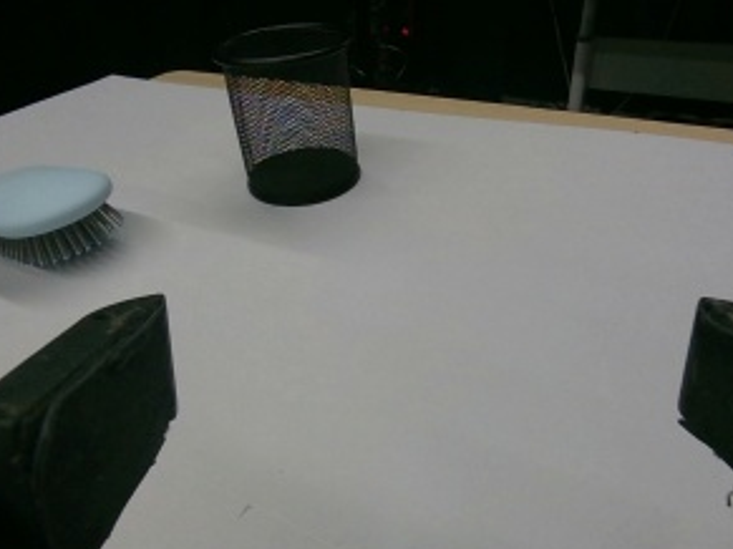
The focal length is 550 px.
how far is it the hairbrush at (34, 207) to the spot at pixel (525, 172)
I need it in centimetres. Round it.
31 cm.
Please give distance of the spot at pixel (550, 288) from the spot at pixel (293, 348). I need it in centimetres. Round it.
14 cm.
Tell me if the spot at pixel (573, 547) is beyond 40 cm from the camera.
No.
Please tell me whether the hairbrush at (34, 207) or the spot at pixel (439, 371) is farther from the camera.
The hairbrush at (34, 207).
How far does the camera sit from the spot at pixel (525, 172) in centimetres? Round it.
39 cm.
